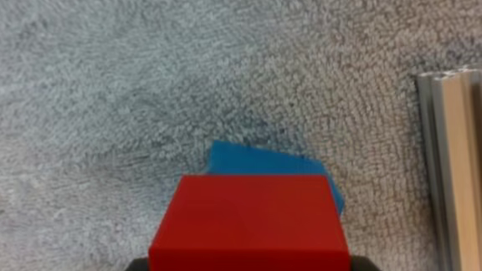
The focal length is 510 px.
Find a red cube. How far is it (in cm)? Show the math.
Pixel: (248, 251)
Endpoints: (150, 250), (347, 250)
Size in the image = 347 - 150 = 197 px
True size: about 3.5 cm
Distance = focal length * true size / size in the image = 510 * 3.5 / 197 = 9.1 cm
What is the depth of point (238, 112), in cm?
16.6
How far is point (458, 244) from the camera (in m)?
0.16
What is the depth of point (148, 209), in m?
0.17
